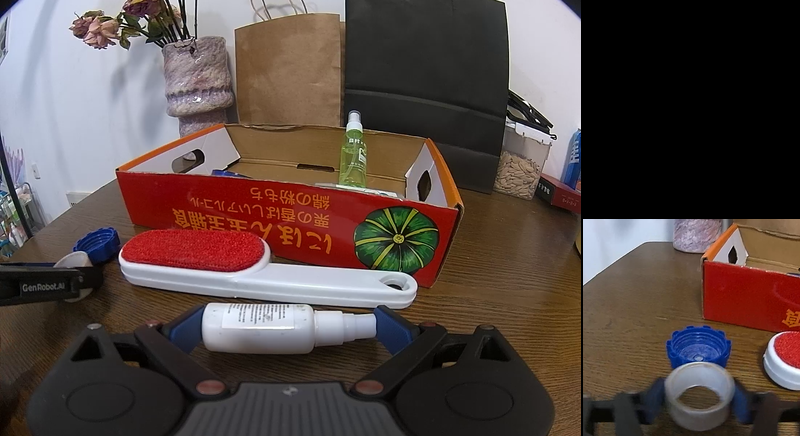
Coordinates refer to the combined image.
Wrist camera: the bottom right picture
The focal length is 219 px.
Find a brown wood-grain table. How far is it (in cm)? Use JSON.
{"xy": [605, 321], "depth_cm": 24.5}
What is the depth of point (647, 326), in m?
0.236
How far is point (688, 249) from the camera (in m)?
0.436
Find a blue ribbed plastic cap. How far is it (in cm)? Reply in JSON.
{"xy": [699, 349], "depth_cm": 18.7}
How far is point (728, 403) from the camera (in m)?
0.129
